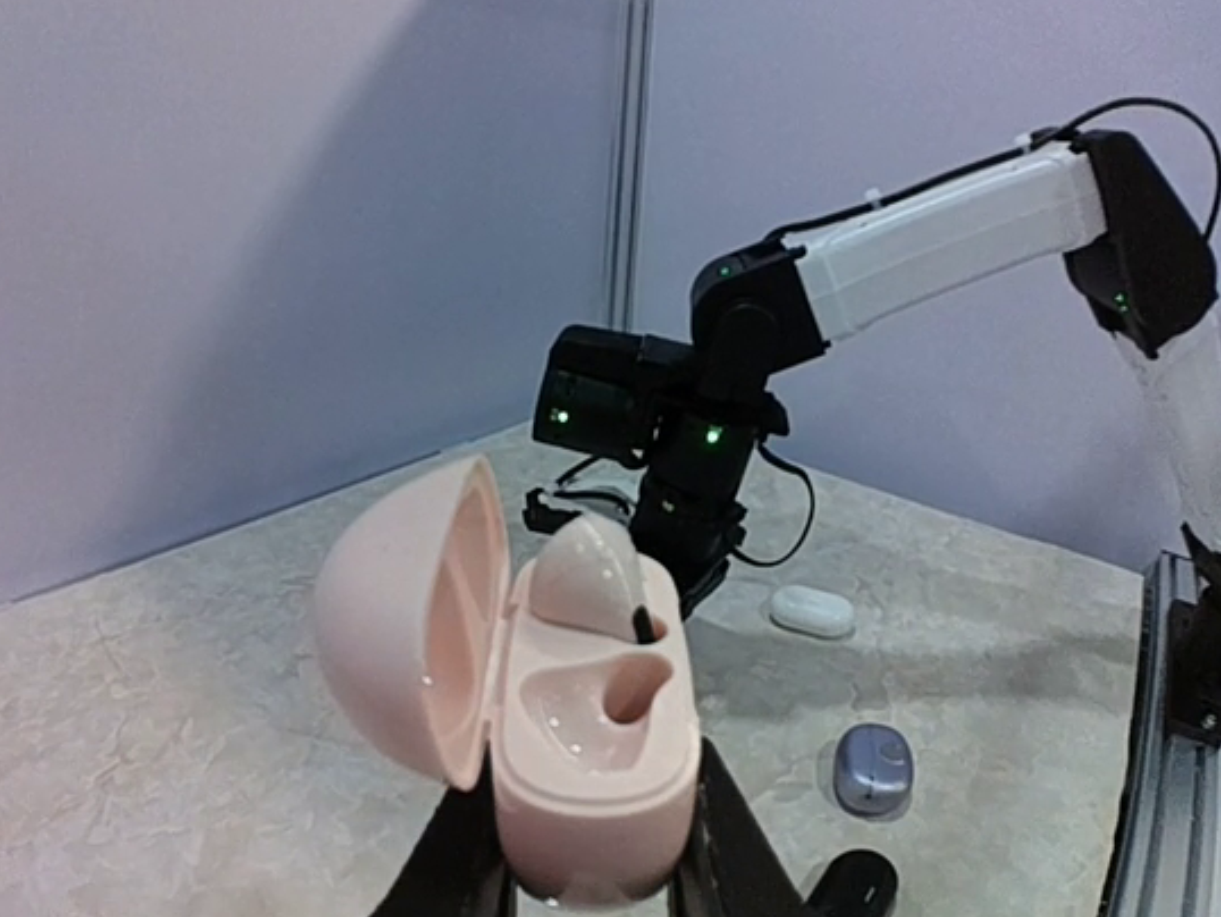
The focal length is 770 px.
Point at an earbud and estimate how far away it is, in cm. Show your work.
Location: (586, 584)
Opposite edges: (591, 516), (591, 629)
Size in pixels = 629 − 516 = 113 px
Physical size ≈ 1.3 cm
Depth = focal length × physical size ÷ size in pixels = 770 × 1.3 ÷ 113 = 8.9 cm
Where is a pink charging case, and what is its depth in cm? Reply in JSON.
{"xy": [436, 679], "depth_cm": 6.7}
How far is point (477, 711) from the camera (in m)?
0.072
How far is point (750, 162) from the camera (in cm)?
88.3
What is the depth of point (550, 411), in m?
0.431
